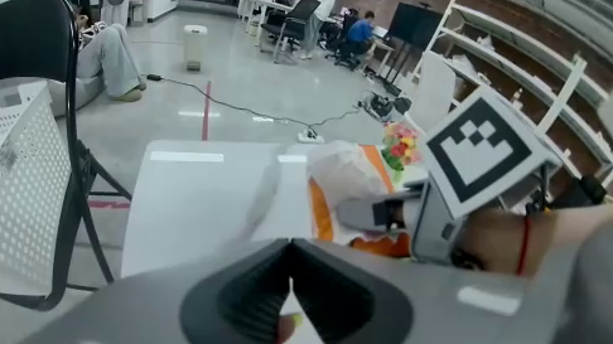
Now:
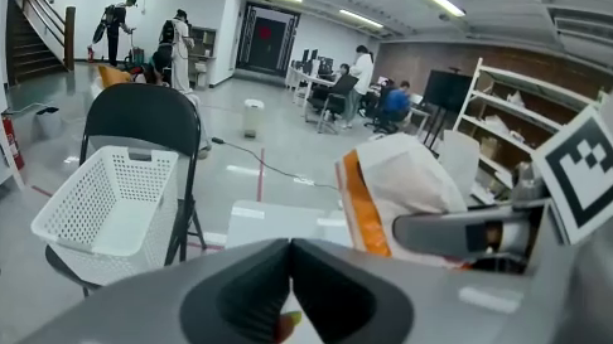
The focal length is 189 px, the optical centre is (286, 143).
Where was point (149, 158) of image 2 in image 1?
[18, 98]
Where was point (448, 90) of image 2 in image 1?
[415, 25]
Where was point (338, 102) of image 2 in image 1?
[297, 28]
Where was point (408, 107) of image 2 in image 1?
[371, 39]
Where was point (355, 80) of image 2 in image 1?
[316, 3]
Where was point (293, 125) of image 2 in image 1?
[245, 55]
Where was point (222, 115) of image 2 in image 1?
[162, 49]
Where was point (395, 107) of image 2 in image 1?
[358, 39]
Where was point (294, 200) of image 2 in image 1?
[247, 137]
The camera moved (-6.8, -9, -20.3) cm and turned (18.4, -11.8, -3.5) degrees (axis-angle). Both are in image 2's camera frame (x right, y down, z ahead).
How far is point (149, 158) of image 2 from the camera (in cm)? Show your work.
Same point in image 1: (18, 98)
Lens distortion: too large to triangulate
Estimated depth: about 50.2 cm
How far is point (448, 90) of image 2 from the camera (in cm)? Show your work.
Same point in image 1: (415, 25)
Lens distortion: too large to triangulate
Estimated depth: about 288.9 cm
